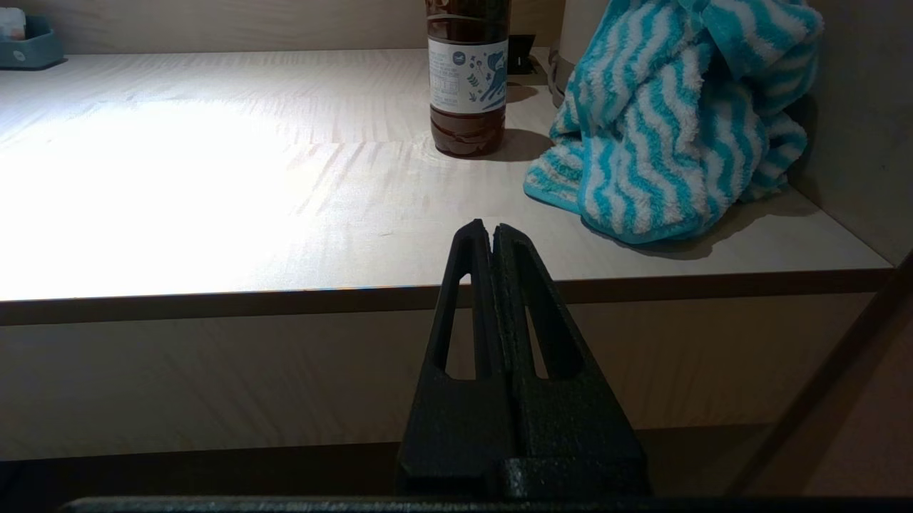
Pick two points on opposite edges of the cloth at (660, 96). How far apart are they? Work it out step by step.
Physical size: about 16.7 cm
Edges: (581, 61), (797, 158)
Apparent size = sqrt((797 - 581)^2 + (158 - 61)^2) = 237 px
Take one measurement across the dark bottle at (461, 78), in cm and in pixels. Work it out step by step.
Physical size: about 6.2 cm
Edges: (430, 78), (506, 78)
Apparent size = 506 - 430 = 76 px
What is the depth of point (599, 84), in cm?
32.4
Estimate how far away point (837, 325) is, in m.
0.313
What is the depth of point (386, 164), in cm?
39.7
